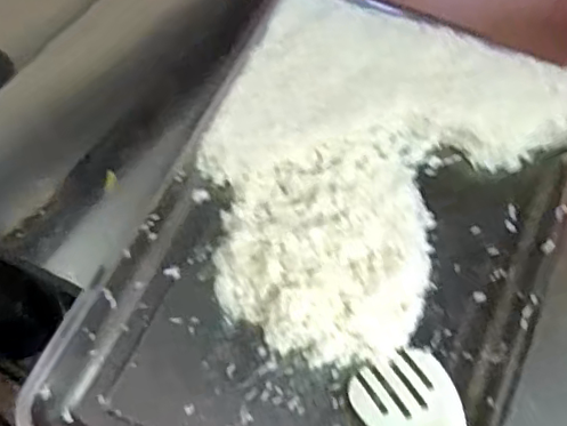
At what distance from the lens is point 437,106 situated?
748mm

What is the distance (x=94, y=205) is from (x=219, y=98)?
17.4 cm

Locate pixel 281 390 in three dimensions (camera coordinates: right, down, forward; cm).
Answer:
(-0.2, 16.7, 61.7)

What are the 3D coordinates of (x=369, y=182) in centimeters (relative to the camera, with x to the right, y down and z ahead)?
(9.0, -3.0, 70.8)

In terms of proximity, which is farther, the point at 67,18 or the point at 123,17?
the point at 123,17

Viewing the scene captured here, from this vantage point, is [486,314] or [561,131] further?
[561,131]

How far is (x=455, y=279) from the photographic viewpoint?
0.681m

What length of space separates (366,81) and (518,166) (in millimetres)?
190

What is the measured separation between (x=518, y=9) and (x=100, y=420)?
2.771 feet

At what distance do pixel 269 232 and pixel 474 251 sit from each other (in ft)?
0.707

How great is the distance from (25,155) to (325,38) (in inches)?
13.91

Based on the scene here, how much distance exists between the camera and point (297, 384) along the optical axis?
24.56 inches

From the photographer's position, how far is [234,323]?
2.114ft

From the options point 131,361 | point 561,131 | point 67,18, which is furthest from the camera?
point 561,131

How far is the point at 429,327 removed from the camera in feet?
2.188

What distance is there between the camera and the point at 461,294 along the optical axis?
67.4cm

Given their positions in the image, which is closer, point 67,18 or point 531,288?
point 67,18

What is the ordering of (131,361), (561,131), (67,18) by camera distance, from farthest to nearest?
(561,131) → (131,361) → (67,18)

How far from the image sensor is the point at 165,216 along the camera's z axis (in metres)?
0.681

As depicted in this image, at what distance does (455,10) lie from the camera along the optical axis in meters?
1.062

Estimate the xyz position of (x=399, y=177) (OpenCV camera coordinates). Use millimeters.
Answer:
(126, -36, 731)

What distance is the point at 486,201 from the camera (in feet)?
2.395

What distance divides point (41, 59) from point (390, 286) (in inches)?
14.37
